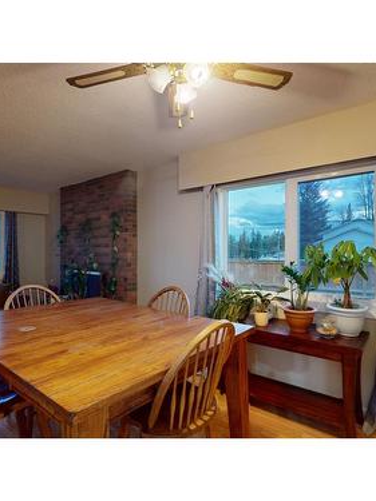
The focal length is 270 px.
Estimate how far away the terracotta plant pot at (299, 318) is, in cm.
196.5
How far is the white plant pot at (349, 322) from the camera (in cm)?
182.7
